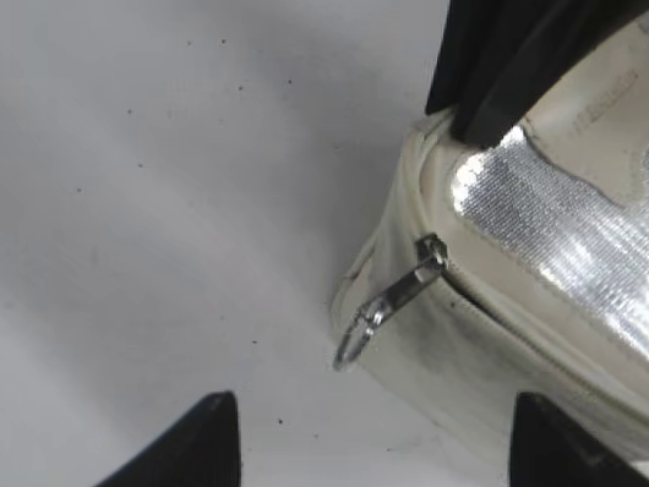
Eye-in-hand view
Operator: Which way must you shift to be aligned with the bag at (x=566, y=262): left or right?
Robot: right
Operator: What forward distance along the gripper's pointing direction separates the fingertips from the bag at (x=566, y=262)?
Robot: 7.4 cm
